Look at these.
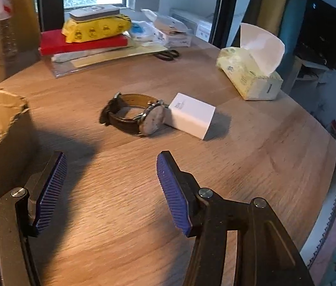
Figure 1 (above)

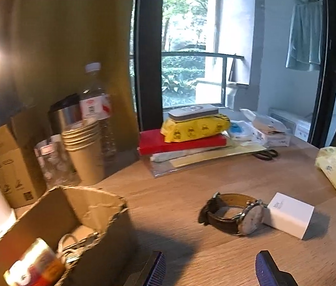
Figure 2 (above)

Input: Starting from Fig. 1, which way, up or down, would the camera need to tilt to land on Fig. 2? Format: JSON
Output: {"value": "up"}
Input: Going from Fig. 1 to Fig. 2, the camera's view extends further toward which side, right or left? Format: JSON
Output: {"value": "left"}
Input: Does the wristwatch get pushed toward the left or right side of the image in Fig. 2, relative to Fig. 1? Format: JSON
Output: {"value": "right"}
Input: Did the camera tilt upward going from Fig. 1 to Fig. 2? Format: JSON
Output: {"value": "yes"}
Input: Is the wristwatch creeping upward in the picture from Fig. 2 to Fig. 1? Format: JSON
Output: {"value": "yes"}
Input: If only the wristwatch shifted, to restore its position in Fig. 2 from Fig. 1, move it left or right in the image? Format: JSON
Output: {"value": "right"}
